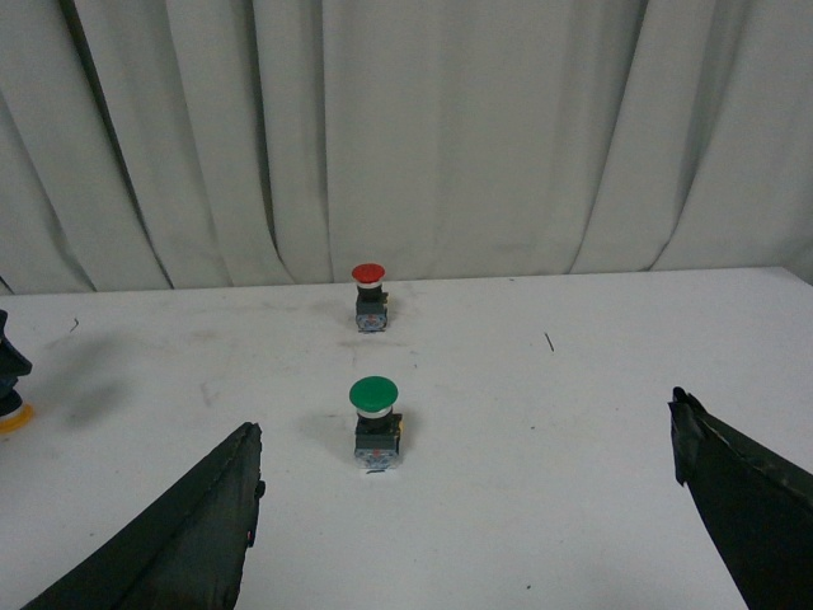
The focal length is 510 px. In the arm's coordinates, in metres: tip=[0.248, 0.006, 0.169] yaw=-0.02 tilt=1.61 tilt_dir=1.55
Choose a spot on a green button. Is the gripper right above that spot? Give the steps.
Green button: pixel (374, 394)
Going straight down, the gripper lands: below the image
Offset right in the image ≈ -0.040 m
Offset up in the image ≈ 0.238 m
Image right, in the arm's axes = (cos(yaw), sin(yaw)) = (cos(-0.02), sin(-0.02)) = (1.000, -0.020)
Image up, in the arm's axes = (-sin(yaw), cos(yaw)) = (0.020, 1.000)
Move = offset right × image right + offset up × image up = -0.040 × (1.000, -0.020) + 0.238 × (0.020, 1.000) = (-0.035, 0.239) m
Target = tip + move = (0.248, 0.006) + (-0.035, 0.239) = (0.213, 0.245) m
Length of the move = √((-0.035)² + 0.239²) = 0.242 m
Lined up (within 0.02 m)? 0.242 ≥ 0.02, so no
